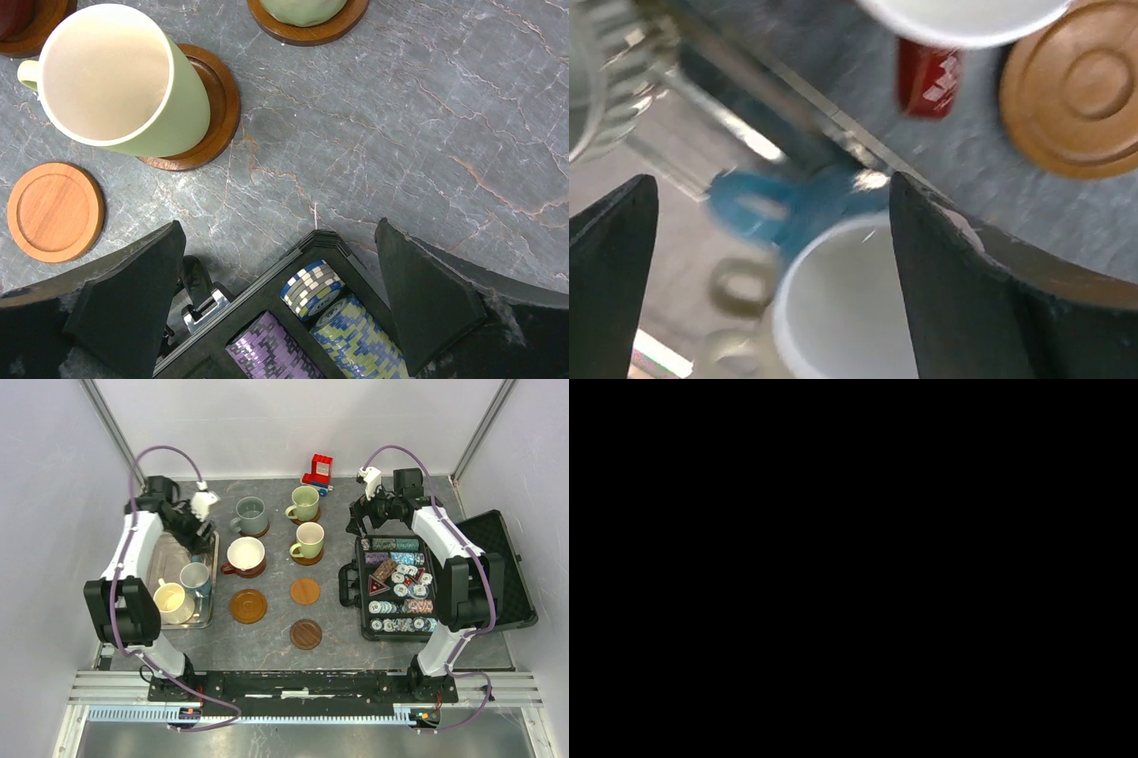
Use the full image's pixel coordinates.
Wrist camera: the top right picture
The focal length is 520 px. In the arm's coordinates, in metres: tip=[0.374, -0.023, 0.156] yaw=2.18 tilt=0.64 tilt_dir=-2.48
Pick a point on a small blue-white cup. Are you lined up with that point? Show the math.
Small blue-white cup: at (849, 310)
Spot straight below the gripper: (784, 93)
Error right in the picture ≈ 0.030 m
Error up in the picture ≈ -0.079 m
Picture right, in the arm's axes = (cos(yaw), sin(yaw)) = (cos(2.18), sin(2.18)) = (-0.572, 0.820)
Picture up, in the arm's axes = (-sin(yaw), cos(yaw)) = (-0.820, -0.572)
Move = error right × picture right + error up × picture up = 0.030 × (-0.572, 0.820) + (-0.079) × (-0.820, -0.572) = (0.048, 0.070) m
New position = tip + move = (0.374, -0.023) + (0.048, 0.070) = (0.422, 0.047) m
Distance to move = √(0.048² + 0.070²) = 0.085 m
Lined up (within 0.02 m)? 0.085 ≥ 0.02, so no
